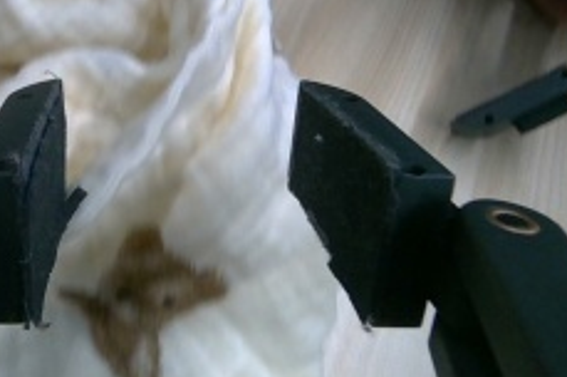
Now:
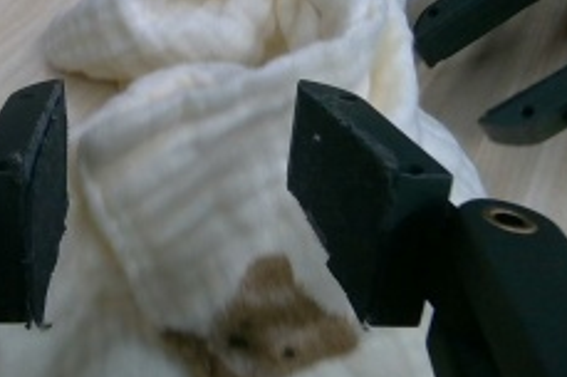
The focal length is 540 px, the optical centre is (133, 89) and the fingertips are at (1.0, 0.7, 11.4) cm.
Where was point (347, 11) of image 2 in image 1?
[206, 4]
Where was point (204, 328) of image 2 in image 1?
[94, 284]
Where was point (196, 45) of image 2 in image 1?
[81, 32]
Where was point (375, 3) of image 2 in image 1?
out of view
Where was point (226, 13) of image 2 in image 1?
[107, 1]
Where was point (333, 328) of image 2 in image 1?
[205, 279]
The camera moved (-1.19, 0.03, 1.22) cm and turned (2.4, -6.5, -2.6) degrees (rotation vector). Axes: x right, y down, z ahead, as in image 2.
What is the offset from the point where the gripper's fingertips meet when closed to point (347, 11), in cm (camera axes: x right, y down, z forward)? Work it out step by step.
Match in image 1: (206, 4)
Lens distortion: small
Without the rotation = (206, 4) rotated by (-2.4, 6.5, 2.6) degrees = (272, 30)
Shift in x = 272 - 347 = -75 px
Pixels from centre = 272 - 133 = 139 px
Depth = (focal length · move right - pixels from centre · move ahead) / shift = (540 · (-1.19) - 139 · 1.22) / (-75) = (-642.6 - 169.58) / (-75) = -812.18 / (-75) = 10.8 cm
Right of the camera = (x - centre x) · depth / focal length = (347 - 133) · 10.8 / 540 = 4.3 cm
Down from the camera = (y - centre y) · depth / focal length = (11 - 89) · 10.8 / 540 = -1.6 cm
From the fingertips = (right, down, depth) - fingertips = (4.3, -1.6, 10.8) - (1.0, 0.7, 11.4) = (3.3, -2.3, -0.6) cm
Between the fingers? no
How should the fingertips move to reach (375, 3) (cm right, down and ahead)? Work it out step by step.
Match in image 1: out of view, so can't triangulate
Depth by eye ≈ 11.5 cm
Right of the camera = (x - centre x) · depth / focal length = (375 - 133) · 11.5 / 540 = 5.2 cm
Down from the camera = (y - centre y) · depth / focal length = (3 - 89) · 11.5 / 540 = -1.8 cm
From the fingertips = (right, down, depth) - fingertips = (5.2, -1.8, 11.5) - (1.0, 0.7, 11.4) = (4.2, -2.5, 0.1) cm
Between the fingers? no
